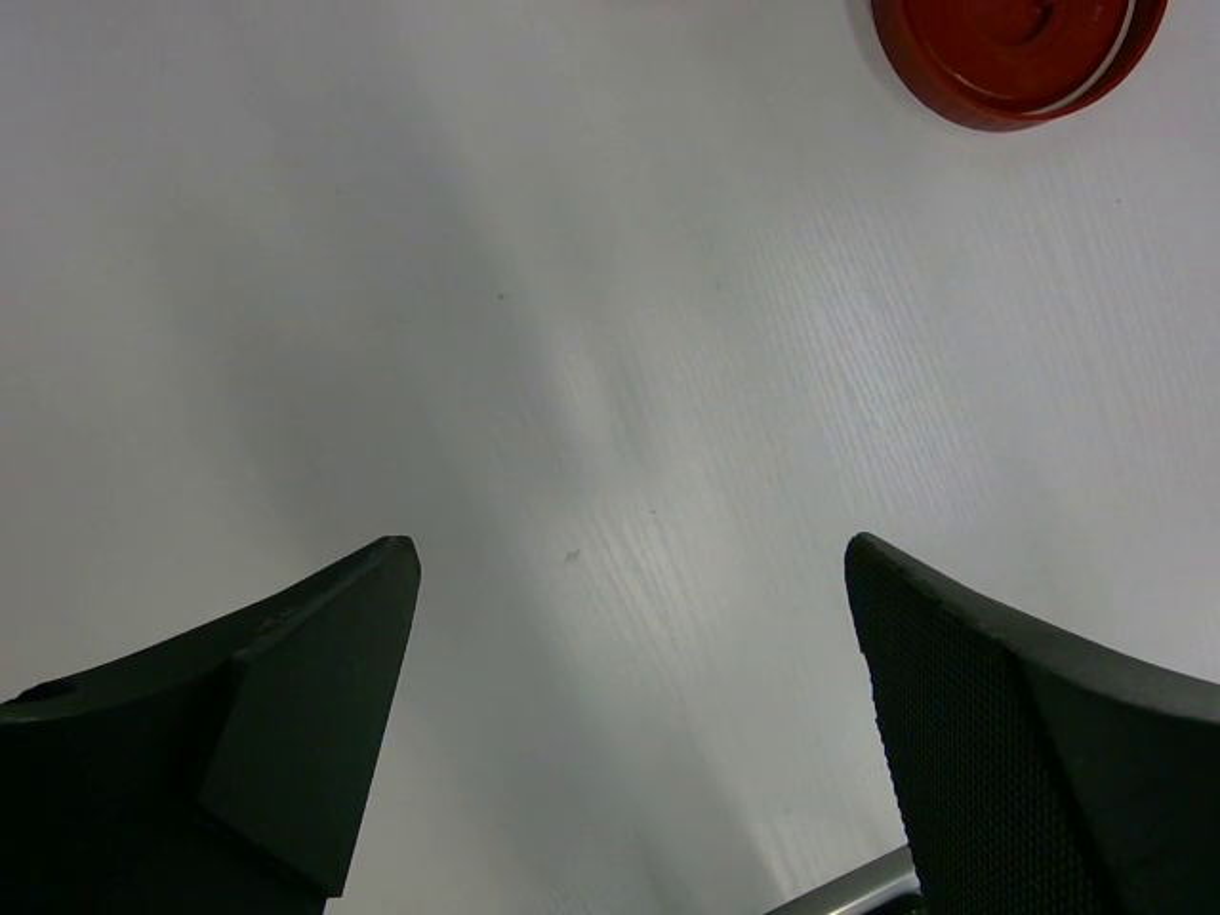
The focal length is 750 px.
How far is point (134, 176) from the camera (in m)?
0.266
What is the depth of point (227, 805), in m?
0.082
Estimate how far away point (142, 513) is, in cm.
28.1
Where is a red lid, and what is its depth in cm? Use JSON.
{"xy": [997, 65], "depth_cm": 29.3}
